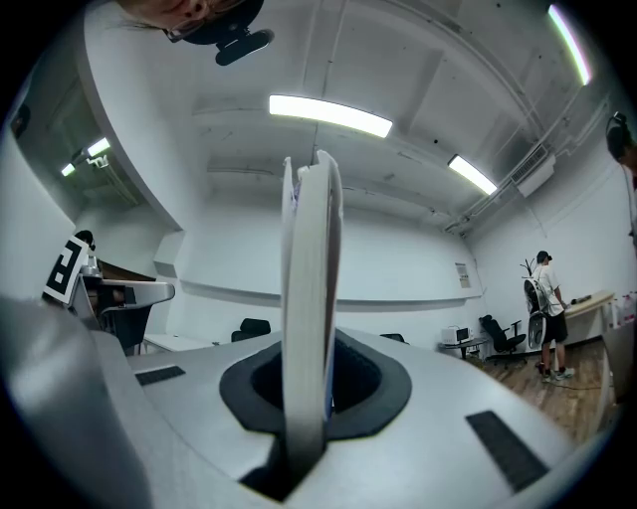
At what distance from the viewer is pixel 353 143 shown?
187.5 cm

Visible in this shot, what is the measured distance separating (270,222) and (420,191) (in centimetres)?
284.1

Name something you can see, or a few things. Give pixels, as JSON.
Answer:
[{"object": "notebook", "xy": [309, 258]}]

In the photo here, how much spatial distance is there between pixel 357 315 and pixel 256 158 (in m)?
2.859

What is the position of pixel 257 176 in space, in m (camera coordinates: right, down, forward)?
(-0.986, -1.208, 2.133)

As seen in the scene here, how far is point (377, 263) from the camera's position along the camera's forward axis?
2262 mm

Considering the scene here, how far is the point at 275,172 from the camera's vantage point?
2.126 metres

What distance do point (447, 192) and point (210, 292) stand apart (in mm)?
4495

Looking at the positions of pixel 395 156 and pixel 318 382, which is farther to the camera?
pixel 395 156

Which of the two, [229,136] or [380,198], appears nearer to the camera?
[229,136]

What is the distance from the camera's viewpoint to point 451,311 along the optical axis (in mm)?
2261

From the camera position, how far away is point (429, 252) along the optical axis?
8.586ft

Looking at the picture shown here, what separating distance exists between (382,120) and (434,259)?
103.49 inches

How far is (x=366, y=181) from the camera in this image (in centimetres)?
237.1

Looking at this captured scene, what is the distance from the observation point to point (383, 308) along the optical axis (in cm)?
209.9

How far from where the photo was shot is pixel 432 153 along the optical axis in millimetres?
1652

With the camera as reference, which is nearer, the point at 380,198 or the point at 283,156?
the point at 283,156

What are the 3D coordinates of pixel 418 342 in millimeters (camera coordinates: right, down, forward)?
(1584, 1445, 1920)
